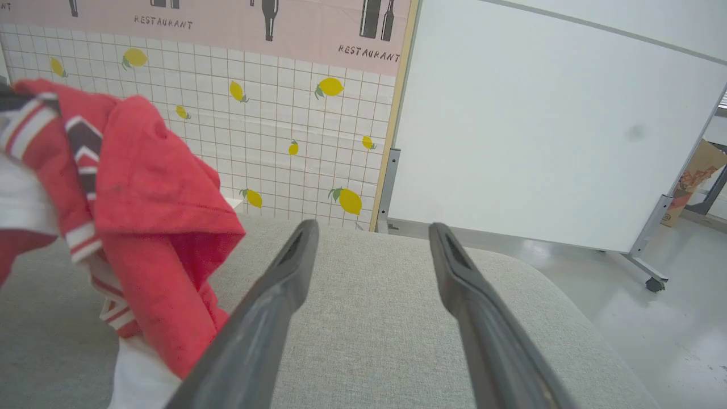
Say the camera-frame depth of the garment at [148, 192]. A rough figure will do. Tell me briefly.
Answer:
The depth of the garment at [148, 192] is 16 cm.
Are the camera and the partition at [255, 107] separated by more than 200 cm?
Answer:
No
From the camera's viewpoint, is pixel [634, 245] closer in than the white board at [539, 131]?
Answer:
No
